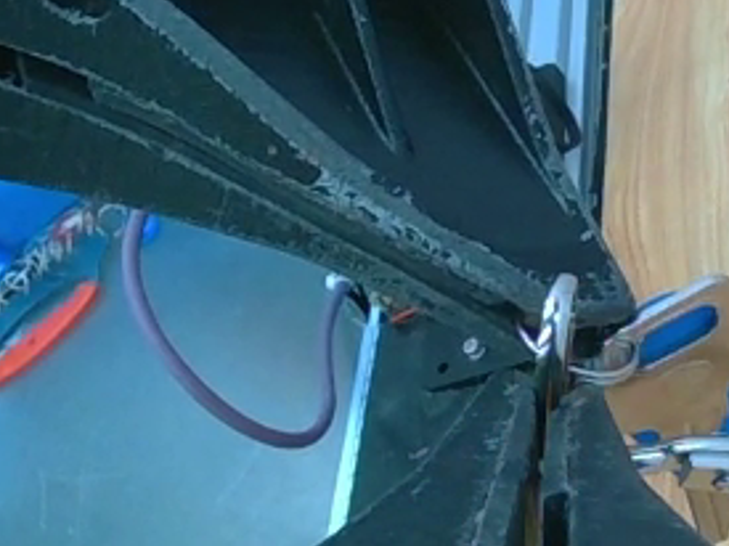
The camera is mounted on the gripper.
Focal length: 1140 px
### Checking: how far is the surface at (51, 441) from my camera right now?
76.9 centimeters.

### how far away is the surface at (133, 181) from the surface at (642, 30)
50.2 centimeters.

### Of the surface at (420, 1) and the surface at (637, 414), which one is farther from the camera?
The surface at (420, 1).

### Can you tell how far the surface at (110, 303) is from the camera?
82.0 centimeters.

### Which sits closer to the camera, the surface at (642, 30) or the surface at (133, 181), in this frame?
The surface at (133, 181).

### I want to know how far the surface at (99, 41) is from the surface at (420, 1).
5.5 centimeters.

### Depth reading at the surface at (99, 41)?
15.3 centimeters.

